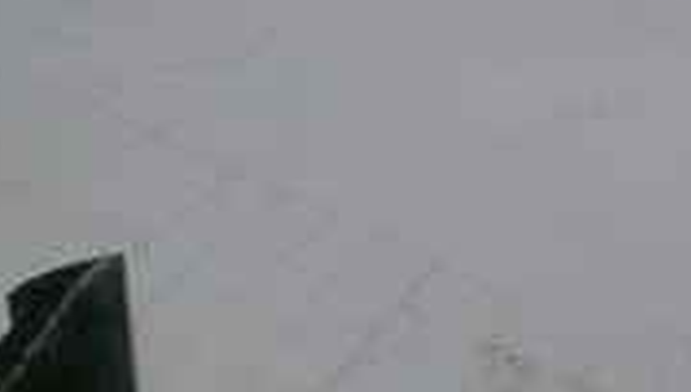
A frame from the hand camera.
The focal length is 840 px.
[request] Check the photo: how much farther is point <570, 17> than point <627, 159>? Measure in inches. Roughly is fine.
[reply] 4 inches.
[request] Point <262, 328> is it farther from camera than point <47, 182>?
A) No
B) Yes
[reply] A
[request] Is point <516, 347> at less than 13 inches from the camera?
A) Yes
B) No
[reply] A
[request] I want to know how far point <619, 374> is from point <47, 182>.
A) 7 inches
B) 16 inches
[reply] A
